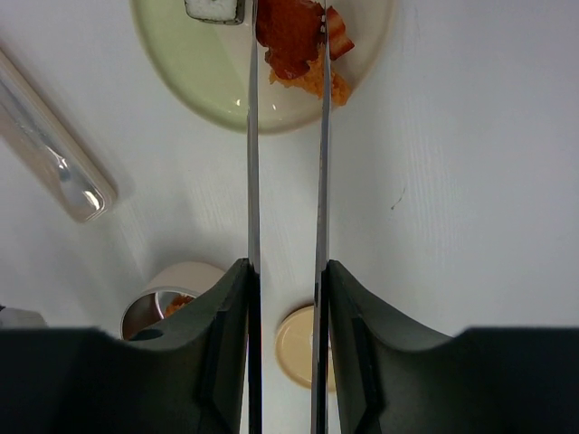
The camera depth at the spot at pixel (307, 146) is 319 millimetres.
The camera depth at the spot at pixel (350, 409) is 90 millimetres.
The camera depth at the spot at pixel (398, 82) is 292 millimetres.
The camera depth at the spot at pixel (560, 165) is 301 millimetres.
The camera depth at the spot at pixel (133, 255) is 379 millimetres.
The camera depth at the spot at pixel (344, 163) is 320 millimetres.
Seen from the camera, the spot at pixel (375, 158) lies at a depth of 316 millimetres.
distance from the spot at pixel (133, 255) to the spot at pixel (344, 163) is roughly 243 millimetres
